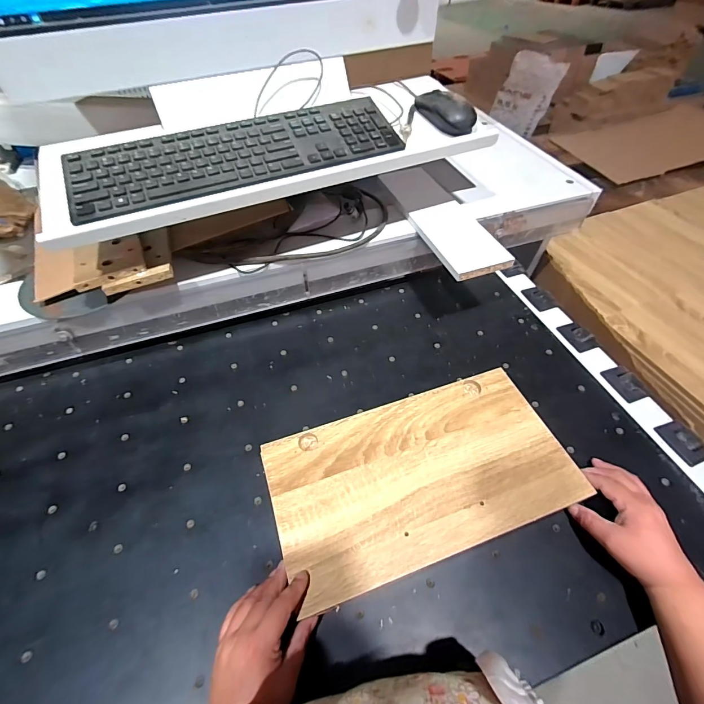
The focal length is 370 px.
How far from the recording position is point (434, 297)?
2.271 ft

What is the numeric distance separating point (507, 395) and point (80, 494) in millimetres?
588

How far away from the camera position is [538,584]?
402mm

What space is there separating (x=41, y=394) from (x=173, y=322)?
23.2cm

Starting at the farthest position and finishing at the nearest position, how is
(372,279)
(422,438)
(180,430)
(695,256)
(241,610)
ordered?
(695,256) > (372,279) > (180,430) > (422,438) > (241,610)

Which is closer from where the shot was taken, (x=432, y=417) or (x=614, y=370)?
(x=432, y=417)

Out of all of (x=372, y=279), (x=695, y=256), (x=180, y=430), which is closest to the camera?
(x=180, y=430)

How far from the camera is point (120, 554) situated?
1.426ft

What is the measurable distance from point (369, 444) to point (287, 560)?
162 millimetres

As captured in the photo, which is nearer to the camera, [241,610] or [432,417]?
[241,610]

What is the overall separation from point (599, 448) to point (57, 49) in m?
0.898

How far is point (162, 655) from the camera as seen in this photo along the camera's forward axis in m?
0.379

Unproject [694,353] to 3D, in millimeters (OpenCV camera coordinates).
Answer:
(746, 3, 799)

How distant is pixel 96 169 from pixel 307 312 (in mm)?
355

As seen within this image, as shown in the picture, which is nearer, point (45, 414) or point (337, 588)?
point (337, 588)

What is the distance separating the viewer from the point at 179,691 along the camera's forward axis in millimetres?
360

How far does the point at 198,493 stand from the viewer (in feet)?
1.559

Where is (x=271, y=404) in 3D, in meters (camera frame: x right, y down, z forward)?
(-0.122, 0.079, 0.555)

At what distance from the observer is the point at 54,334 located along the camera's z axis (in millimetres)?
554

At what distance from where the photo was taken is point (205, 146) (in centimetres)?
49.0

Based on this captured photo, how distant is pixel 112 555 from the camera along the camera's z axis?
0.434 m

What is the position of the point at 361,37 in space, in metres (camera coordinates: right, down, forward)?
(0.016, -0.497, 0.579)

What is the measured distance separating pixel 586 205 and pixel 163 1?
29.65 inches
